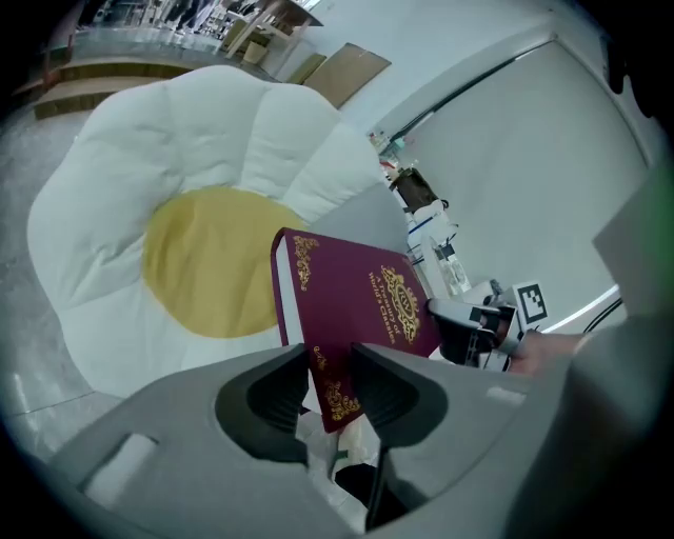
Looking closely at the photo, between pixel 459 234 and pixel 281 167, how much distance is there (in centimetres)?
110.8

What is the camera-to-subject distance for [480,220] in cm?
79.4

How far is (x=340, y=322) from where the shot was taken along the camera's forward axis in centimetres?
12.5

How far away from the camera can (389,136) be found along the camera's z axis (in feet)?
2.935

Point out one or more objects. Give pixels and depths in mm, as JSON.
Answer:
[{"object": "book", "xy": [353, 311], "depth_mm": 133}]

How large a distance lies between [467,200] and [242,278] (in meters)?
1.261

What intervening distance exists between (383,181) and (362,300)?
52.5 centimetres

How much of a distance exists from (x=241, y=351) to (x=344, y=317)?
20.5cm

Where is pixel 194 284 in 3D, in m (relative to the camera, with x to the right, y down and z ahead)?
(-0.231, 0.030, 0.208)

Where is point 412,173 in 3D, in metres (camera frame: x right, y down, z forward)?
(0.515, -0.628, 0.921)

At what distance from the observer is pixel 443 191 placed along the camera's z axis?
0.914m

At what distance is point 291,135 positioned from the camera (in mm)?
366

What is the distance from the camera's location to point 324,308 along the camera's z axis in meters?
0.124

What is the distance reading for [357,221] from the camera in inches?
18.35

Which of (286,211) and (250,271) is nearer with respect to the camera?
(250,271)

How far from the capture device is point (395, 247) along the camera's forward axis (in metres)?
0.474

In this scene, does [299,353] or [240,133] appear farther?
[240,133]

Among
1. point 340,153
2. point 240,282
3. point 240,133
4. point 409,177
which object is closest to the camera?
point 240,282
